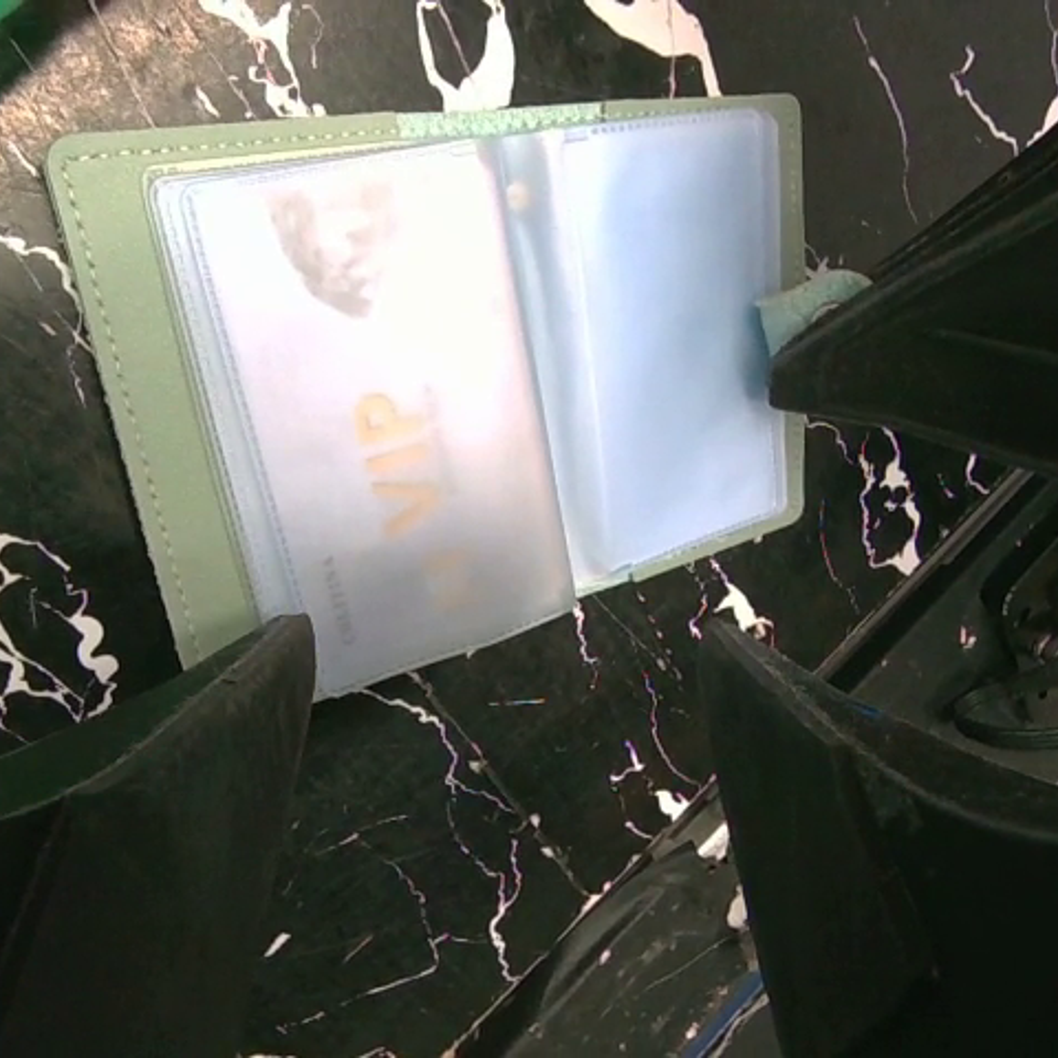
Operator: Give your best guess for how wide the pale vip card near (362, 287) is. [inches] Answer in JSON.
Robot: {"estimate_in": 2.2}
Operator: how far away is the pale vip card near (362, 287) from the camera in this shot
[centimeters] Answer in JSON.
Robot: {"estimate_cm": 15.2}
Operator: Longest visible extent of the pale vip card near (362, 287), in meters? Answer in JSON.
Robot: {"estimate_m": 0.095}
